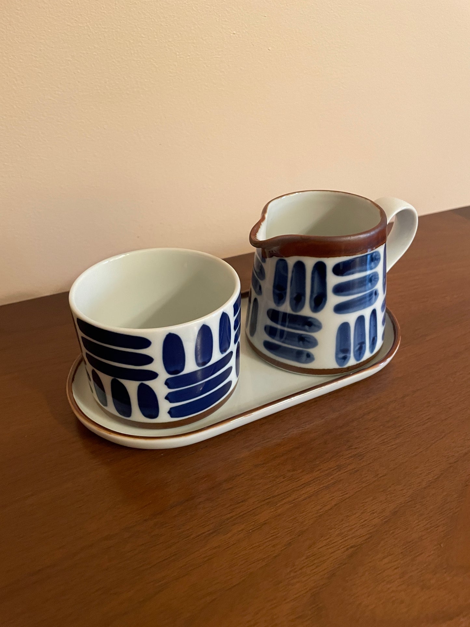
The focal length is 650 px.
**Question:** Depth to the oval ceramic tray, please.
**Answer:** I'd say 0.364m.

